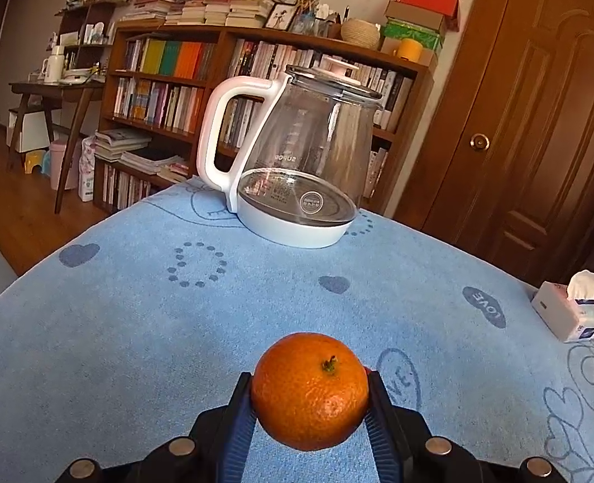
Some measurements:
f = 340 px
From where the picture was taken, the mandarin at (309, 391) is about 0.09 meters away.
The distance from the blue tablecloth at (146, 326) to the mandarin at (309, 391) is 0.17 meters.
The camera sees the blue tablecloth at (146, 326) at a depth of 0.22 meters.
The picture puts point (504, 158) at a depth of 1.13 meters.
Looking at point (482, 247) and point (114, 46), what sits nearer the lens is point (482, 247).
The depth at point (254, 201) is 0.37 meters.
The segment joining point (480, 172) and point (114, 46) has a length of 1.93 meters.
